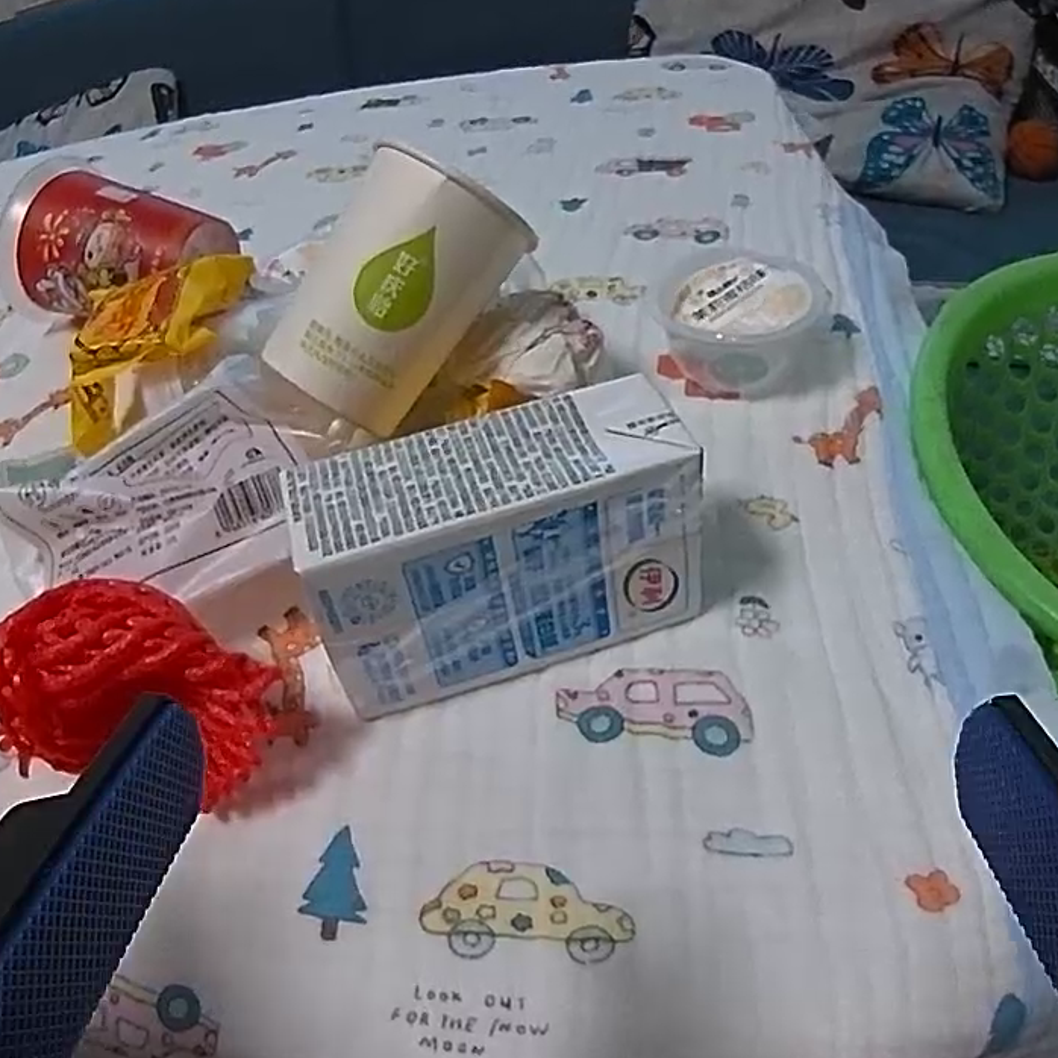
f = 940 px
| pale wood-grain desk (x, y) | Can't see any pale wood-grain desk. |
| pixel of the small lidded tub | (749, 309) |
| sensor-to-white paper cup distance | 0.285m. |
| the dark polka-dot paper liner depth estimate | Not in view. |
